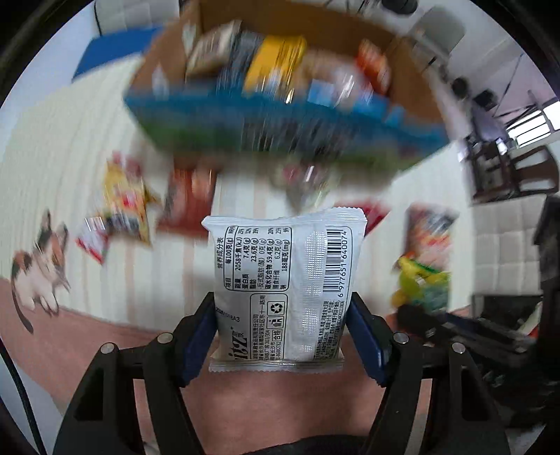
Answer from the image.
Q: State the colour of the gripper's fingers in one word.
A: black
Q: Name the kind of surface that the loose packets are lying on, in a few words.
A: a white tabletop
Q: What is the depth value of the blurred cardboard box at (280, 119)?
A: 7.9 in
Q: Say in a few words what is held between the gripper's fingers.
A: a white packet with black print
